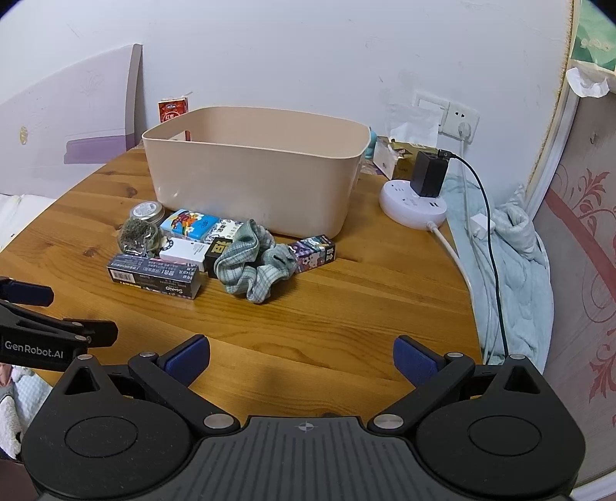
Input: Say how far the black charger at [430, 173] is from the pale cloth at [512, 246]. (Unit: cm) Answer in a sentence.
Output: The vector from the black charger at [430, 173] to the pale cloth at [512, 246] has a length of 30.8 cm.
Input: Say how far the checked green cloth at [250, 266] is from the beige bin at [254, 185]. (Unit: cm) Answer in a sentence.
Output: The vector from the checked green cloth at [250, 266] to the beige bin at [254, 185] has a length of 9.6 cm.
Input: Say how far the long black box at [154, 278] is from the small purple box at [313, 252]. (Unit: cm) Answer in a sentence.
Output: The vector from the long black box at [154, 278] to the small purple box at [313, 252] has a length of 16.8 cm.
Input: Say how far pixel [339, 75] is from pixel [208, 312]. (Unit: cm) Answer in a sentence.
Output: The vector from pixel [339, 75] to pixel [208, 312] has a length of 61.3 cm.
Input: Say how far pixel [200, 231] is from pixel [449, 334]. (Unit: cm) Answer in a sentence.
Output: The vector from pixel [200, 231] to pixel [449, 334] has a length of 29.7 cm.
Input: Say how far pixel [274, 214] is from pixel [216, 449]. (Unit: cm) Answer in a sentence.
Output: The vector from pixel [274, 214] to pixel [216, 449] has a length of 29.4 cm.
